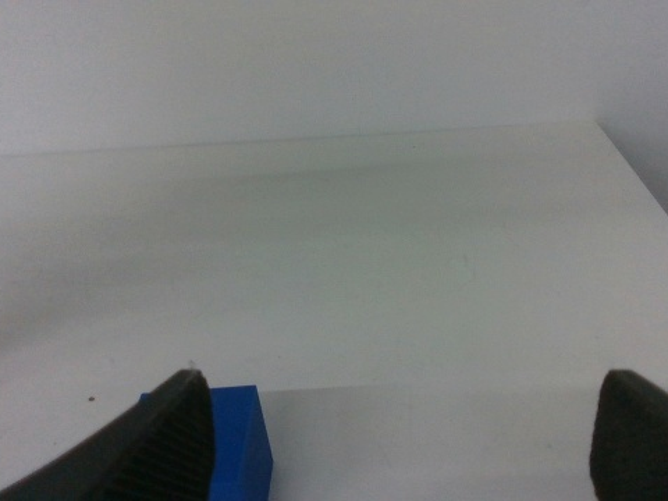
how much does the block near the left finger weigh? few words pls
Can't tell from a photo

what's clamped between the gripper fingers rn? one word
Nothing

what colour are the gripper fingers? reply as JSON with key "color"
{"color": "black"}

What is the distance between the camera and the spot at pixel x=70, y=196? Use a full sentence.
The z-distance from the camera to the spot at pixel x=70, y=196 is 55.7 cm.

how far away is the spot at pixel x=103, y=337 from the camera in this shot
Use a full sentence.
From the lens, the spot at pixel x=103, y=337 is about 40.3 cm away.

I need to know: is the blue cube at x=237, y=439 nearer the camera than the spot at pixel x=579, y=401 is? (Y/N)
Y.

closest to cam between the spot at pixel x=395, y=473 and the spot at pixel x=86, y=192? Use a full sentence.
In the depth comparison of the spot at pixel x=395, y=473 and the spot at pixel x=86, y=192, the closer one is the spot at pixel x=395, y=473.

